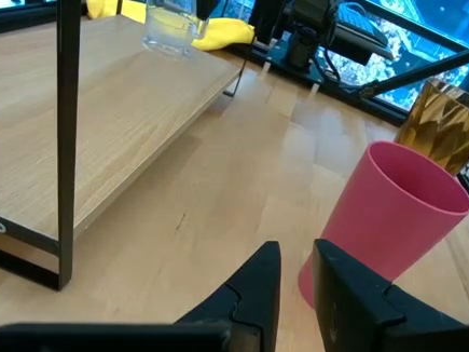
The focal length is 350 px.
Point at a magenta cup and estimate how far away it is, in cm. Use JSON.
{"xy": [403, 204], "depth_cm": 20.4}
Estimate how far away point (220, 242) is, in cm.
30.9
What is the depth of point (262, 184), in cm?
40.2
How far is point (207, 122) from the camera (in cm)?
46.8
